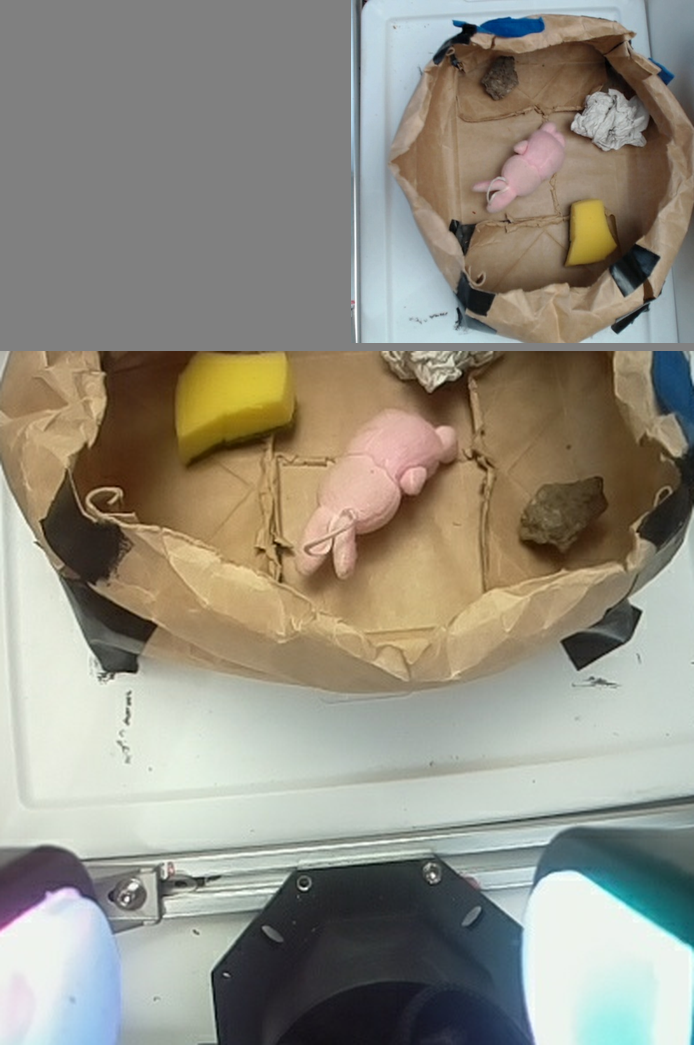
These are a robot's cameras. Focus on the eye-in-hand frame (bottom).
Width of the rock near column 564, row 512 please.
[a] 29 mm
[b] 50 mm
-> a
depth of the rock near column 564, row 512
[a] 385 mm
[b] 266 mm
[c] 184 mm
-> b
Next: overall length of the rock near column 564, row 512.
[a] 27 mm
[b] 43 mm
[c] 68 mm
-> b
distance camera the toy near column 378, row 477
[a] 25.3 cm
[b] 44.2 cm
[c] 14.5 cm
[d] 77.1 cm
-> a
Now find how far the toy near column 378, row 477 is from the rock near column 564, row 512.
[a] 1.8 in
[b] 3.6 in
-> b
